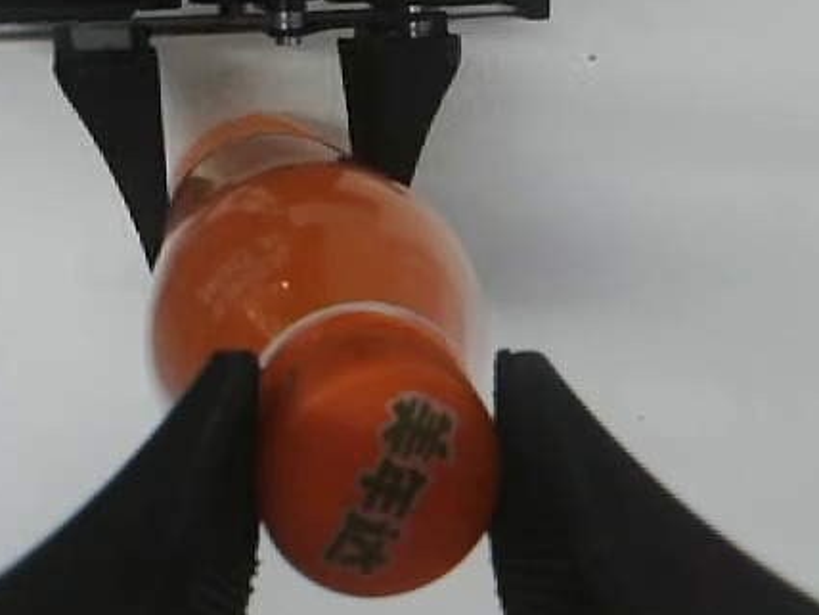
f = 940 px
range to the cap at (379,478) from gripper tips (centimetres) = 1.6
